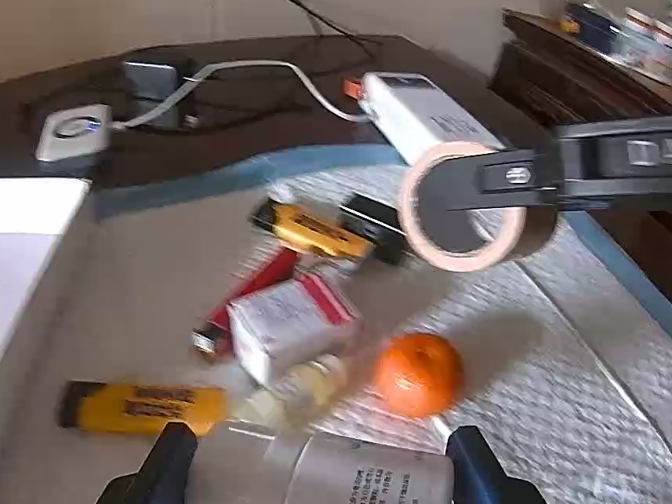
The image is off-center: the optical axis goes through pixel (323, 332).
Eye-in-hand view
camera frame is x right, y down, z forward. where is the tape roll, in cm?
(5.2, -3.7, 16.6)
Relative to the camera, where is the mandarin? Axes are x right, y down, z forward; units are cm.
(4.2, 2.4, 20.6)
